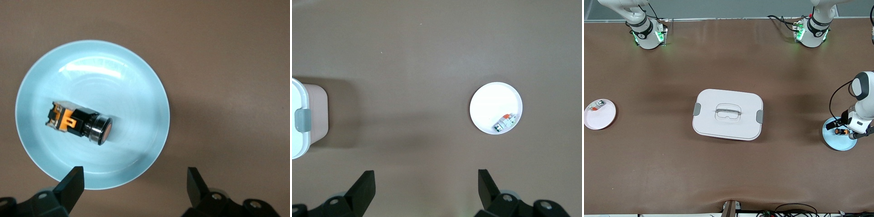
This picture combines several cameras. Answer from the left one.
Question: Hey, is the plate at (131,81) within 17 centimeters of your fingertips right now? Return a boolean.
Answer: True

